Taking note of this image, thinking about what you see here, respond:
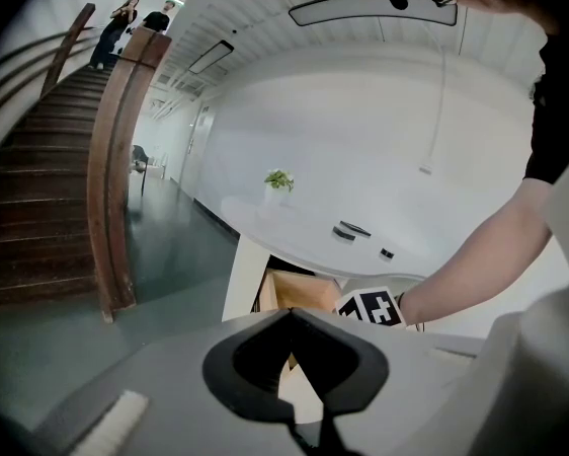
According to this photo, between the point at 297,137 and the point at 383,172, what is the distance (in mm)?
844

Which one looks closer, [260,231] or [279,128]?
[260,231]

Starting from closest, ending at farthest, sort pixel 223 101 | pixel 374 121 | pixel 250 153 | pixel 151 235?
pixel 374 121, pixel 151 235, pixel 250 153, pixel 223 101

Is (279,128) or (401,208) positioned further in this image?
(279,128)

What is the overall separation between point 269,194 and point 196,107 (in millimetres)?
3941

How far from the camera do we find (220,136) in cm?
209.8

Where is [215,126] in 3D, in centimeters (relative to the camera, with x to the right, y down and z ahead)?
(-117.6, -171.8, 221.2)

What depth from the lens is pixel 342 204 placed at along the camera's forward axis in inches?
44.09

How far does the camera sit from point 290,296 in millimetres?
434

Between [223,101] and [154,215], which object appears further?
[223,101]

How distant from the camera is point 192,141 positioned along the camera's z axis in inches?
107.54

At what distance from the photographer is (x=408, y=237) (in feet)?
2.794

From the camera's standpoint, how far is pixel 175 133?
11.445 feet

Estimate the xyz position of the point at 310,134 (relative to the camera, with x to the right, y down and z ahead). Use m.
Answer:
(0.225, -0.851, 1.255)

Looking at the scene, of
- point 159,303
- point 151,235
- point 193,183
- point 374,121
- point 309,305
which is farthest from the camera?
point 193,183

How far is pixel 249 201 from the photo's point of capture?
51.4 cm

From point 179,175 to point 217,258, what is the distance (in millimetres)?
2837

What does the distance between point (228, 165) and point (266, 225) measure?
1.964 metres

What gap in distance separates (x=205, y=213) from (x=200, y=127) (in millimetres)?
1824

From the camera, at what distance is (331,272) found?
0.240 metres

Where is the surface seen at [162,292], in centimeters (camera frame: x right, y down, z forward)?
(-83.8, 42.9, 84.2)

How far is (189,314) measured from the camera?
79.5 cm

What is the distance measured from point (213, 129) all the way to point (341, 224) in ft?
8.785
